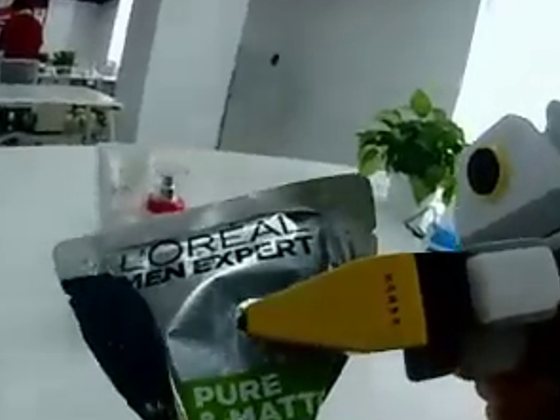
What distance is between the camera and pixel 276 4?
333.5 cm

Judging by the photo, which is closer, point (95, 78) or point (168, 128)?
point (168, 128)

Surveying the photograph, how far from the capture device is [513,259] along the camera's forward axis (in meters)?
0.108

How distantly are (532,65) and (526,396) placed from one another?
2.522 meters

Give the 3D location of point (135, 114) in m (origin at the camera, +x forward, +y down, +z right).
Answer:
(2.679, -0.699, -1.006)

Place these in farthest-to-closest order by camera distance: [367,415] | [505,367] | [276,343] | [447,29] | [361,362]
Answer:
[447,29] → [361,362] → [367,415] → [505,367] → [276,343]

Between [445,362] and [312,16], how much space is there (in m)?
3.400

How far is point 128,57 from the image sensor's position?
2781 millimetres

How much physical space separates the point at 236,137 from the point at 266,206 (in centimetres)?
367.5

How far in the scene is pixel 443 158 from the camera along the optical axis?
106.4 cm

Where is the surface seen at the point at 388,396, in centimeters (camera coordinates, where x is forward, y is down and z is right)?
(38.1, 19.1, 11.9)

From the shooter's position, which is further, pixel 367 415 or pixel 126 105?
pixel 126 105

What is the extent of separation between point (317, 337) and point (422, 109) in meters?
1.179

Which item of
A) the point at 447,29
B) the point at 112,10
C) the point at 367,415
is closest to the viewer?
the point at 367,415

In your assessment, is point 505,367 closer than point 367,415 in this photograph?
Yes

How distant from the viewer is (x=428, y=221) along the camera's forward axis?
107.0cm

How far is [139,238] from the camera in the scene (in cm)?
11.9

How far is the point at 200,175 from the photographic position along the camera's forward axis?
100.9cm

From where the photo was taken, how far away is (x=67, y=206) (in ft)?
2.050

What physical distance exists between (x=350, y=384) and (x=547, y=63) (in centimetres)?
241.3

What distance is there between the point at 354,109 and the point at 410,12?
2.807ft

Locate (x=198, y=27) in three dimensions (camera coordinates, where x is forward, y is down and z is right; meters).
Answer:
(2.621, -1.318, -0.544)

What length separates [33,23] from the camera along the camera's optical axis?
3.278 meters
